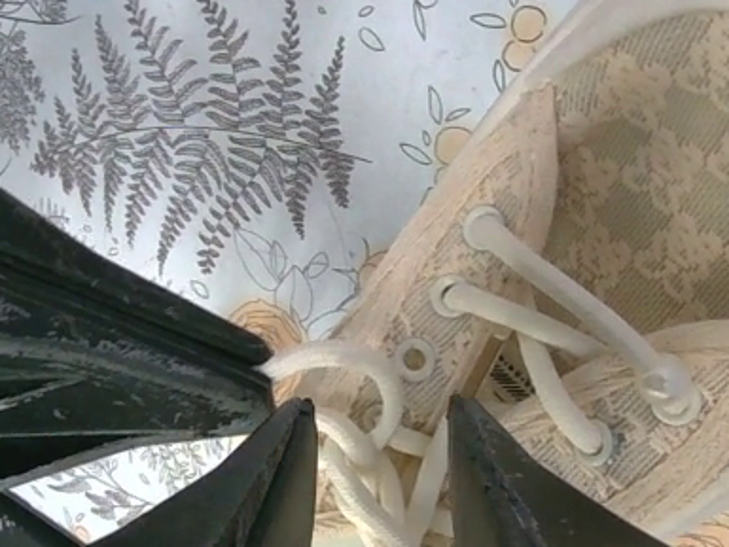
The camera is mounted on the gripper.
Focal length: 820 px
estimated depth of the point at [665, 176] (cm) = 16.3
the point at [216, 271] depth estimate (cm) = 28.3
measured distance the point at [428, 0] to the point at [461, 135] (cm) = 3.8
